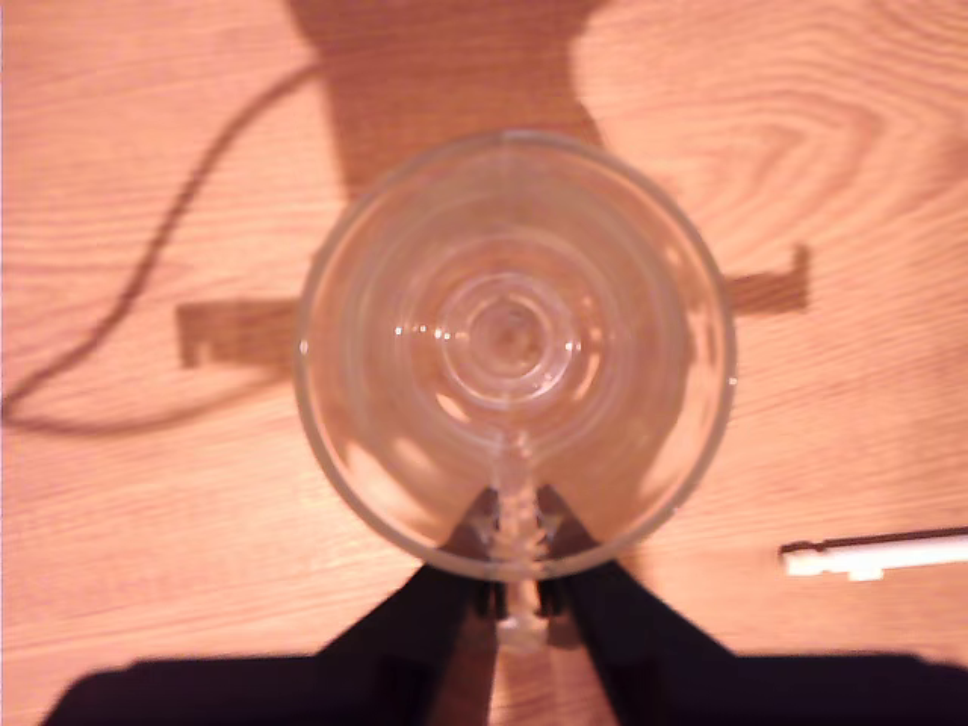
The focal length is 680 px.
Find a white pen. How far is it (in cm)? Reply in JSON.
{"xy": [874, 557], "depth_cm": 21.9}
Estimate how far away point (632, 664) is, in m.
0.071
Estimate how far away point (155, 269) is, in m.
0.204
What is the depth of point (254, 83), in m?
0.197
